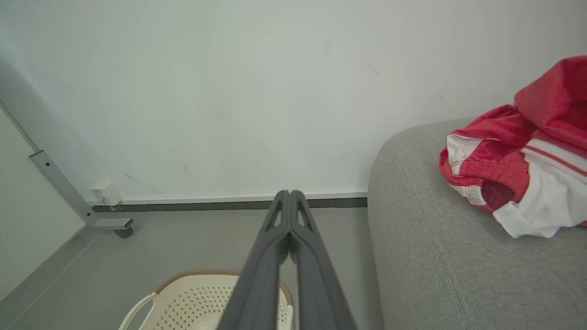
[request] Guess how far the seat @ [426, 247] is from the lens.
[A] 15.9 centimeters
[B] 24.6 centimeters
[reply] B
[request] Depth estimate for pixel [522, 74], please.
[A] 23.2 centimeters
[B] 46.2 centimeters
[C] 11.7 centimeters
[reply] B
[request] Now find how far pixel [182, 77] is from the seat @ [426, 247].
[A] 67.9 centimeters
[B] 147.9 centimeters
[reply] A
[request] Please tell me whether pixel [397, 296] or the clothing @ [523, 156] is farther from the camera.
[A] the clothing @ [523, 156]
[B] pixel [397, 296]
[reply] B
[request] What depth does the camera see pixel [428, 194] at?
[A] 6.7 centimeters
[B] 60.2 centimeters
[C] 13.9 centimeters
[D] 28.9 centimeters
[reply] D
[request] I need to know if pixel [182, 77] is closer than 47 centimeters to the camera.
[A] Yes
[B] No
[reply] B
